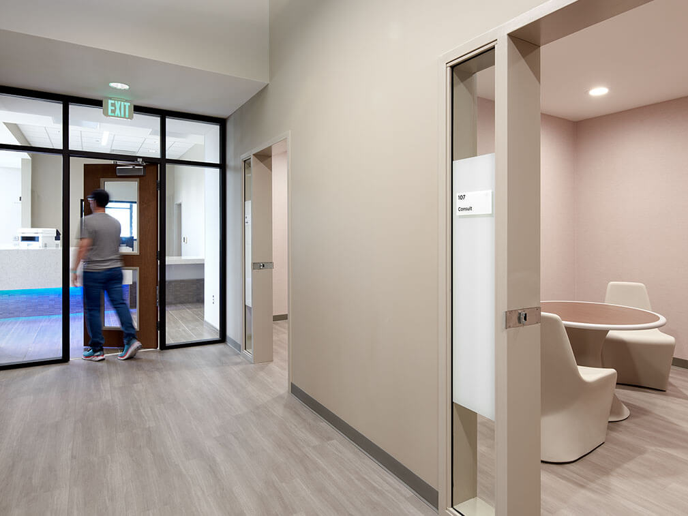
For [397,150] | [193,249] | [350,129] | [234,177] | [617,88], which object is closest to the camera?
[397,150]

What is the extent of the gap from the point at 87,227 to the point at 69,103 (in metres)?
1.20

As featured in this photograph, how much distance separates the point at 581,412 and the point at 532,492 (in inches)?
34.6

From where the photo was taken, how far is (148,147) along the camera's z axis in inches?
323

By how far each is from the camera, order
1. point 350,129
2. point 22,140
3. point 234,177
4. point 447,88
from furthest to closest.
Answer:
point 22,140 > point 234,177 > point 350,129 > point 447,88

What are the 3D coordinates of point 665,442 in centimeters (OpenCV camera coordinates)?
(197, 112, 270)

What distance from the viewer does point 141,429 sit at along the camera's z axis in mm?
2887

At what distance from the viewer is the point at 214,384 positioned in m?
3.76

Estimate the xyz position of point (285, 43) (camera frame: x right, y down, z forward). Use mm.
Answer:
(-474, -1740, 3623)

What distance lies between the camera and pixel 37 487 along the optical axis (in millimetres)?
2215

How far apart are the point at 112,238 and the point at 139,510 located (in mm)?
3116

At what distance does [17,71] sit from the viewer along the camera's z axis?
372 cm

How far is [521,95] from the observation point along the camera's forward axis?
1677 millimetres

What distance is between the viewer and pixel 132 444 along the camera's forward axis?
8.75 ft

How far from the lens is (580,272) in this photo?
533 cm

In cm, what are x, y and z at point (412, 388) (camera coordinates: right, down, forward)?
(34, 64, 219)

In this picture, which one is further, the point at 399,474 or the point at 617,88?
the point at 617,88

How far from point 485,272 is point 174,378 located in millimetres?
3125

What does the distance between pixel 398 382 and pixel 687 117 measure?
163 inches

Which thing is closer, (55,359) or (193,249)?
(55,359)

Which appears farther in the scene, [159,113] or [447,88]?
[159,113]

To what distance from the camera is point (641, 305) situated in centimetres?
407

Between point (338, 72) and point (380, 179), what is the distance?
0.88 m
